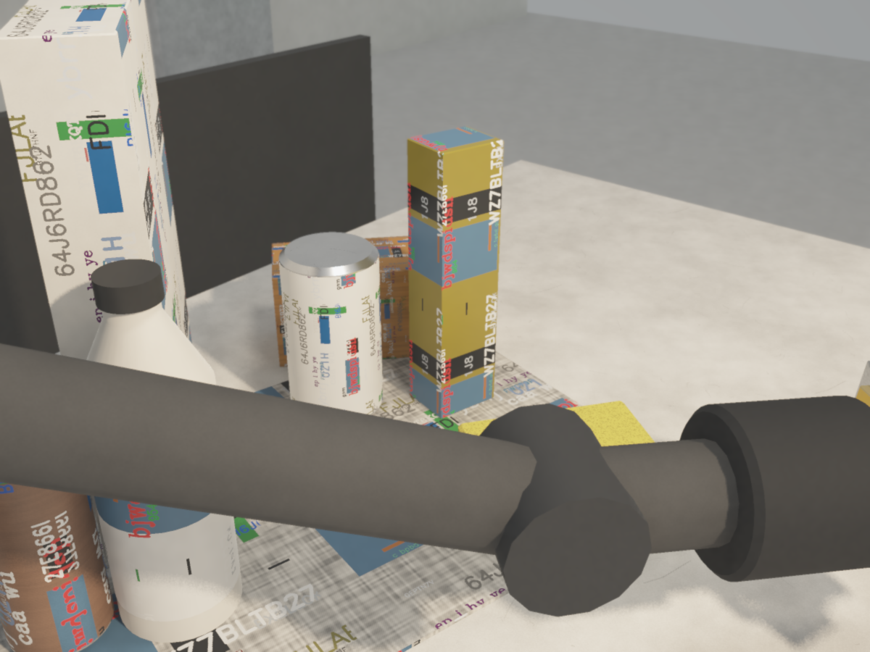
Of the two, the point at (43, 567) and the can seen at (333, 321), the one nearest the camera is the point at (43, 567).
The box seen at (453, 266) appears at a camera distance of 0.60 metres.
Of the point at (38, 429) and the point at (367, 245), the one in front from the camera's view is the point at (38, 429).
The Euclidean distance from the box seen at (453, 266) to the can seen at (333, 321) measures 0.09 metres.
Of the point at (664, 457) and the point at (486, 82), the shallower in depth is the point at (664, 457).
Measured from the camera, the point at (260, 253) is 1.24 metres away.
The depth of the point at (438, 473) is 0.34 metres.
